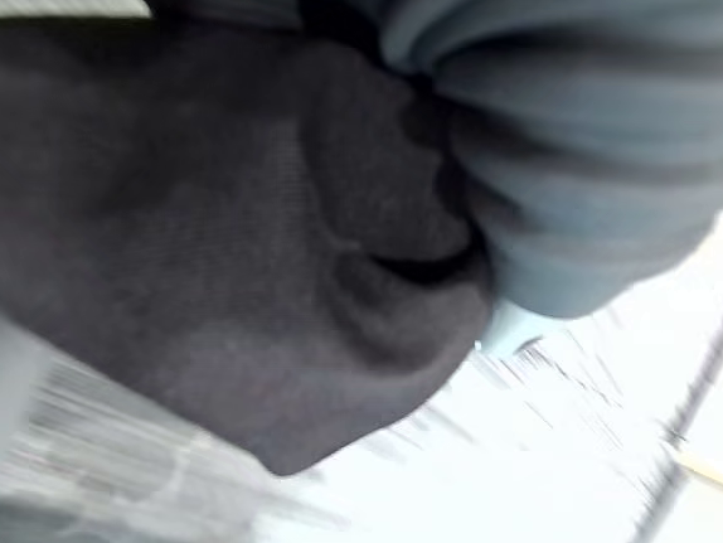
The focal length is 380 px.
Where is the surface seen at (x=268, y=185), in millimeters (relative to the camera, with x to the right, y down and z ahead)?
(-16, -15, 66)

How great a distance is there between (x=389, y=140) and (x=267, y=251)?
0.031 metres

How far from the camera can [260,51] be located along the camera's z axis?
6.9 centimetres

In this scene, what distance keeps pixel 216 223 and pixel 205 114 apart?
0.061 ft

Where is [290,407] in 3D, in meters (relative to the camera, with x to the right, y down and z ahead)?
(-0.014, 0.027, 0.074)

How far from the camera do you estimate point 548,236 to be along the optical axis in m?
0.073

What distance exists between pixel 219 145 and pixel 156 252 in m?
0.023

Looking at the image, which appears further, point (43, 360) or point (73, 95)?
point (43, 360)

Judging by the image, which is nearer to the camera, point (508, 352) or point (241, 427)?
point (241, 427)

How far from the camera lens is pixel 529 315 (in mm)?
95

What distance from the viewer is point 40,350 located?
11.6cm

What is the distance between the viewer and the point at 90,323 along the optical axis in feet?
0.206

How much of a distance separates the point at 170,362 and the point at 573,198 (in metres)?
0.077

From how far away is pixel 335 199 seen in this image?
0.236 ft

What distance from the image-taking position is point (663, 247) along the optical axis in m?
0.075

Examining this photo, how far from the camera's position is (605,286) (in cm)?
8.1

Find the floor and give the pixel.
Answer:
(553, 473)
